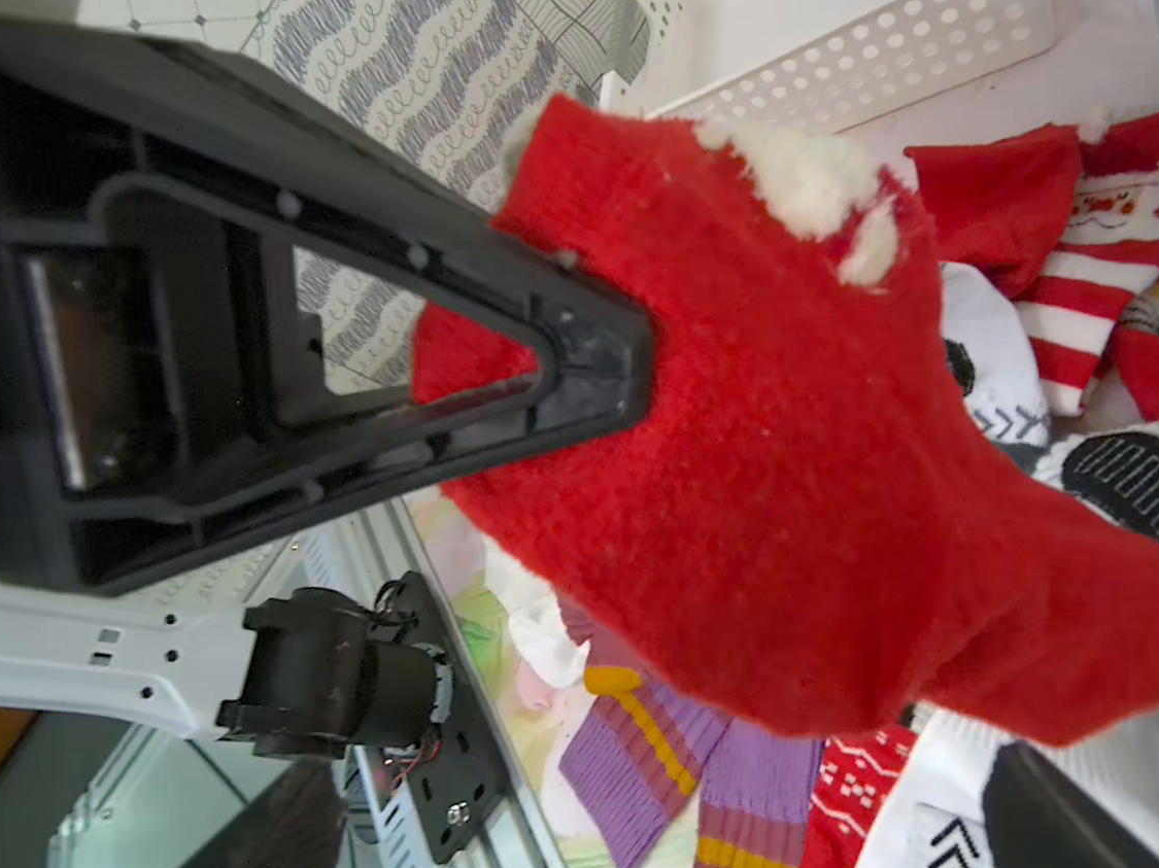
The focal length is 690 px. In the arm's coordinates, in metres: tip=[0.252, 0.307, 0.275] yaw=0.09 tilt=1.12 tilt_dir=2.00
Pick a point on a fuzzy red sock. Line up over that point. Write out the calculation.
Fuzzy red sock: at (794, 458)
Going straight down, the gripper lands at: (1019, 833)
Error right in the picture ~ 0.028 m, ignoring height (the point only appears left of the landing spot because of the viewpoint)
Error up in the picture ~ 0.036 m
Picture right, in the arm's axes = (cos(yaw), sin(yaw)) = (cos(0.09), sin(0.09)) = (0.996, 0.090)
Picture up, in the arm's axes = (-sin(yaw), cos(yaw)) = (-0.090, 0.996)
Move = error right * picture right + error up * picture up = 0.028 * (0.996, 0.090) + 0.036 * (-0.090, 0.996) = (0.025, 0.038) m
New position = tip + move = (0.252, 0.307) + (0.025, 0.038) = (0.277, 0.345) m
Distance to move = sqrt(0.025**2 + 0.038**2) = 0.045 m
Lined up before moving (within 0.02 m)? 0.045 >= 0.02, so no
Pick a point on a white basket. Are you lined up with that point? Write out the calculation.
White basket: at (849, 41)
Going straight down, the gripper lands at: (1019, 833)
Error right in the picture ~ 0.017 m, ignoring height (the point only appears left of the landing spot because of the viewpoint)
Error up in the picture ~ 0.366 m
Picture right, in the arm's axes = (cos(yaw), sin(yaw)) = (cos(0.09), sin(0.09)) = (0.996, 0.090)
Picture up, in the arm's axes = (-sin(yaw), cos(yaw)) = (-0.090, 0.996)
Move = error right * picture right + error up * picture up = 0.017 * (0.996, 0.090) + 0.366 * (-0.090, 0.996) = (-0.016, 0.366) m
New position = tip + move = (0.252, 0.307) + (-0.016, 0.366) = (0.236, 0.673) m
Distance to move = sqrt((-0.016)**2 + 0.366**2) = 0.366 m
Lined up (within 0.02 m)? 0.366 >= 0.02, so no
